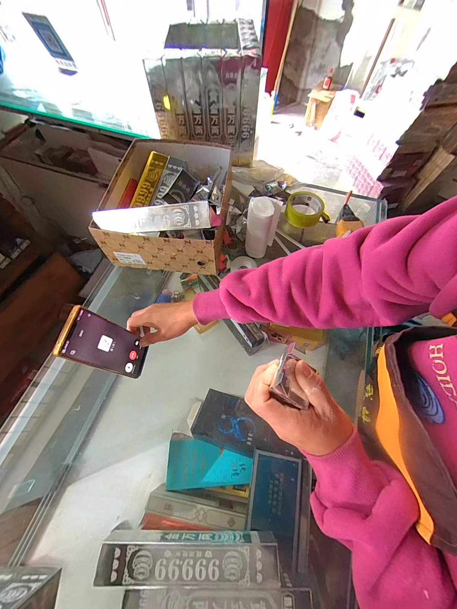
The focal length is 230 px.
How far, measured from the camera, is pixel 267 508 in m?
0.430

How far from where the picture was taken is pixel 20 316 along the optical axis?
1.111m

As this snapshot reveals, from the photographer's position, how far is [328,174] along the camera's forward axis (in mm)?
1905

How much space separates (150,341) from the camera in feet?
1.338

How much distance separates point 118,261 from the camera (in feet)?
1.682

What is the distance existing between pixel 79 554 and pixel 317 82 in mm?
2926

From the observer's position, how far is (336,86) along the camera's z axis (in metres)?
1.823

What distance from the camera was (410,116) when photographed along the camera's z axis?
1.284 m

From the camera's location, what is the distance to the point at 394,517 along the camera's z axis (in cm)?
20.1

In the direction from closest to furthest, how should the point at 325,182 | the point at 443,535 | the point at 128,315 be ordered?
the point at 443,535 → the point at 128,315 → the point at 325,182

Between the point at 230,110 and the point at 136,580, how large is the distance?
0.861m

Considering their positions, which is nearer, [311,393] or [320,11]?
[311,393]

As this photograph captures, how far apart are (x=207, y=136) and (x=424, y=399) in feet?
2.298

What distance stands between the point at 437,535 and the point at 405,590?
0.248 feet

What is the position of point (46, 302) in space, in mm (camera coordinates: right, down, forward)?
(-911, -6, 1178)

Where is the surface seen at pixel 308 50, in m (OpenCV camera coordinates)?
(0.561, -1.768, 1.675)

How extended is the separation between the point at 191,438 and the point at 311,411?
0.426 m

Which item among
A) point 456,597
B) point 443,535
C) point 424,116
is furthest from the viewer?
point 424,116

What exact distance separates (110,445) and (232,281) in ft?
1.704

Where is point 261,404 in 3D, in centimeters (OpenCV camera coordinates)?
(3.1, 9.4, 21.6)

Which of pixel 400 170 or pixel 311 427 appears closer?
pixel 311 427

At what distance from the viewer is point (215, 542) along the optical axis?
1.002ft
